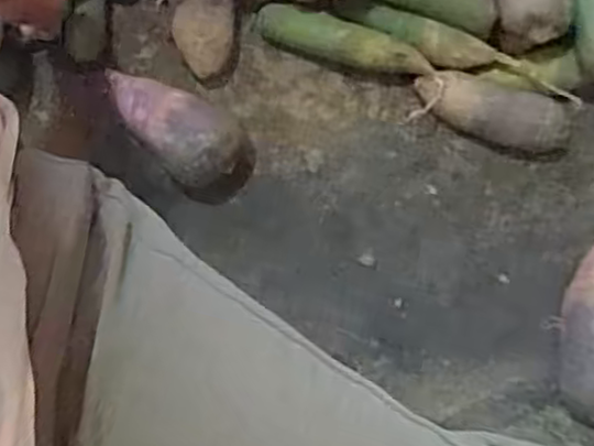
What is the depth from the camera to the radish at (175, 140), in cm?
83.9
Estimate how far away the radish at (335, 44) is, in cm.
87.4
